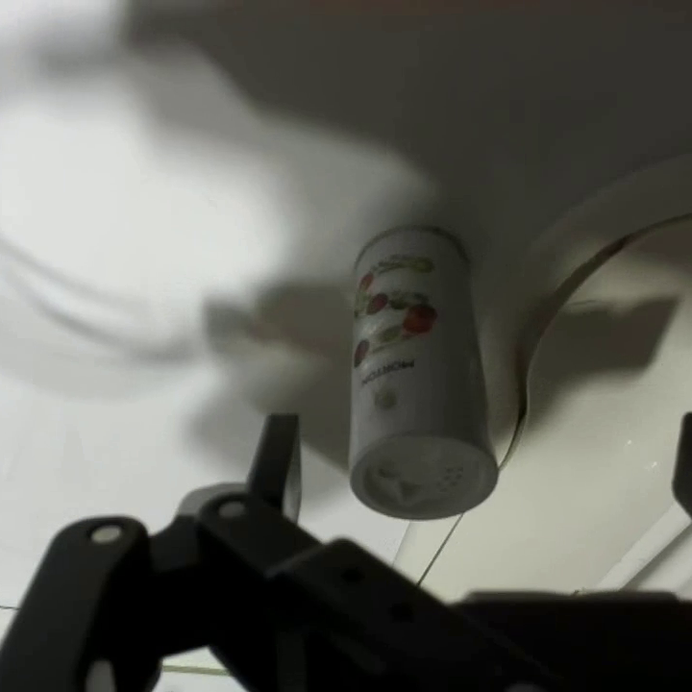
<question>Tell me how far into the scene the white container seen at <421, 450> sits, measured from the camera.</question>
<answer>180 millimeters</answer>
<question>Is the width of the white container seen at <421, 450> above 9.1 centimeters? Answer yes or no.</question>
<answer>no</answer>
